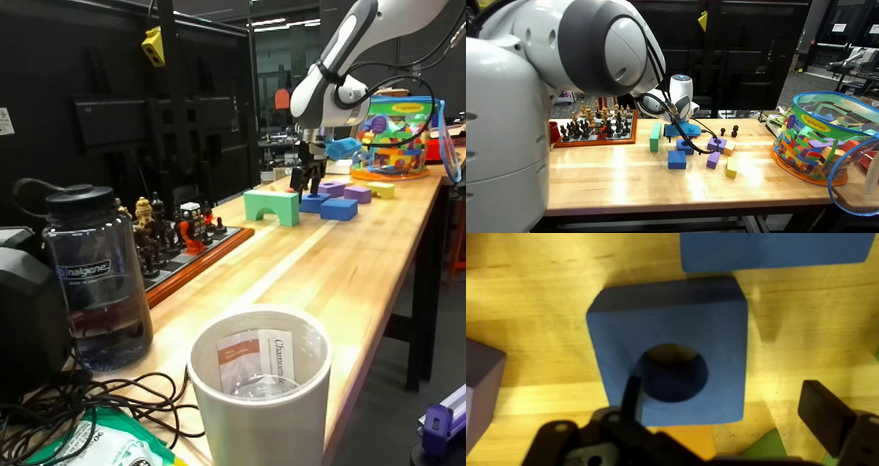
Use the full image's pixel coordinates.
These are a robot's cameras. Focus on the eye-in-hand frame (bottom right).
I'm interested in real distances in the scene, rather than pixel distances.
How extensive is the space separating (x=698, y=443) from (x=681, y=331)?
0.09 meters

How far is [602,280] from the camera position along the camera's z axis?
161 millimetres

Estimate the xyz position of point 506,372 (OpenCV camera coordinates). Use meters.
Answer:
(-0.114, 0.016, 0.197)

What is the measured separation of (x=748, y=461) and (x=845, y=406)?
63 millimetres

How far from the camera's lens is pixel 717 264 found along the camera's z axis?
121 millimetres

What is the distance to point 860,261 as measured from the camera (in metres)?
0.12

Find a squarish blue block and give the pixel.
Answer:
(669, 327)

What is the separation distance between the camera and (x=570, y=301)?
0.551ft

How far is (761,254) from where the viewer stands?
4.65 inches

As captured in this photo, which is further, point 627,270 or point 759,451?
point 759,451

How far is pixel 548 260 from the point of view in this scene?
156 mm

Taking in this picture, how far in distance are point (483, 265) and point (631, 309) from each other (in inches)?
3.57

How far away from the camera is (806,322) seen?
0.17m

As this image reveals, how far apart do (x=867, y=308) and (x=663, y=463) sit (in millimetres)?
154

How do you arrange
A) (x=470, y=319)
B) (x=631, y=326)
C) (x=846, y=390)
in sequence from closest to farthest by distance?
1. (x=631, y=326)
2. (x=470, y=319)
3. (x=846, y=390)

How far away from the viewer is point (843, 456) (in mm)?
86

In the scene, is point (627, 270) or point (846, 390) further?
point (846, 390)

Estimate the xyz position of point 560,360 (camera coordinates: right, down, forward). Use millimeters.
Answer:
(-74, 7, 190)
